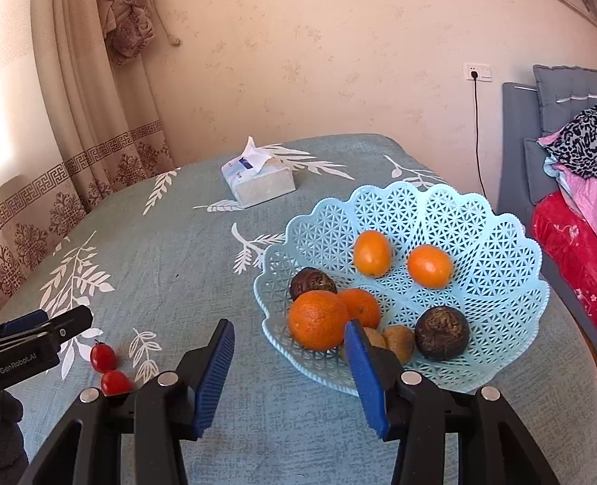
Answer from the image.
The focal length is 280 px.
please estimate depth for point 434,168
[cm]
About 123.5 cm from the camera.

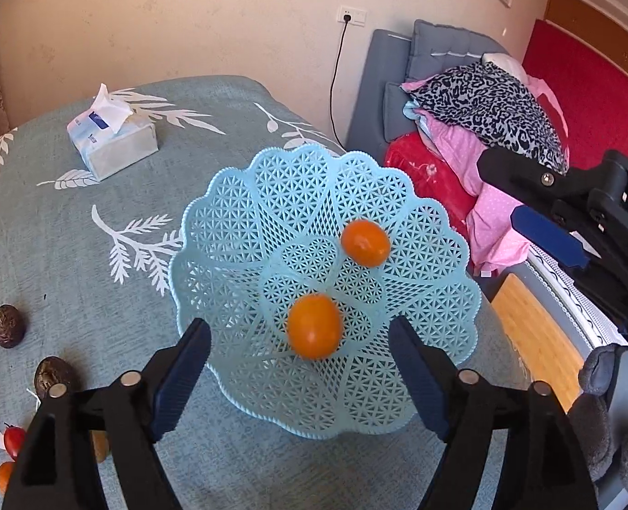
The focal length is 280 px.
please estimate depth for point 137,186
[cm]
About 25.3 cm from the camera.

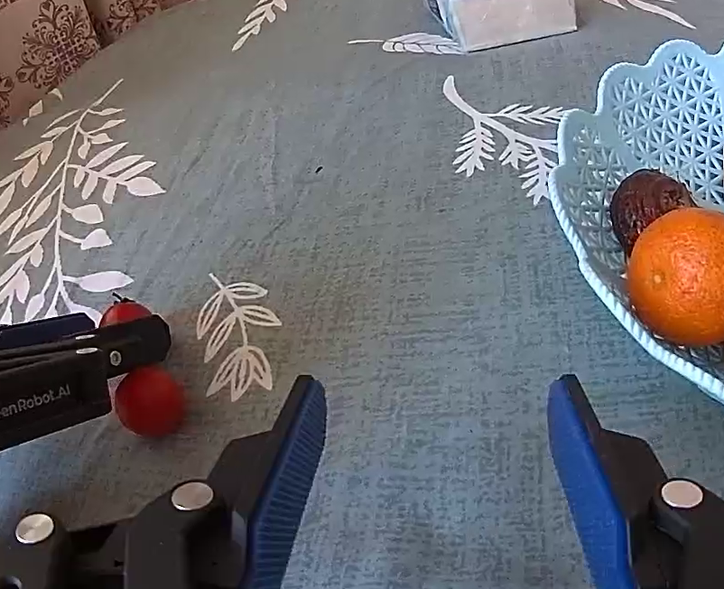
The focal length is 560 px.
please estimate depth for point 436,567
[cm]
About 13.7 cm from the camera.

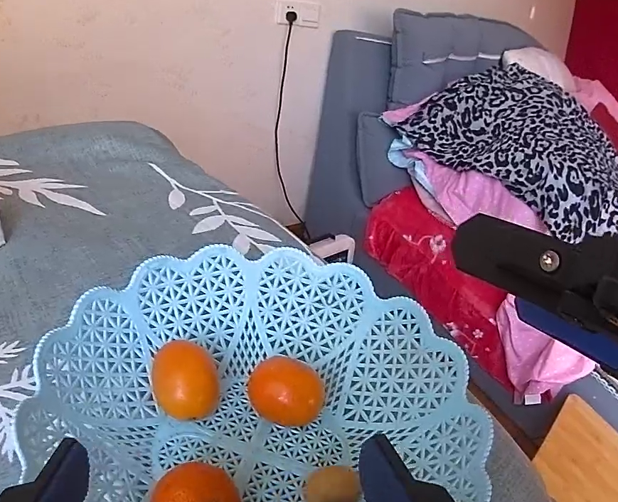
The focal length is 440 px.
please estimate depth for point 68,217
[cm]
About 34.9 cm from the camera.

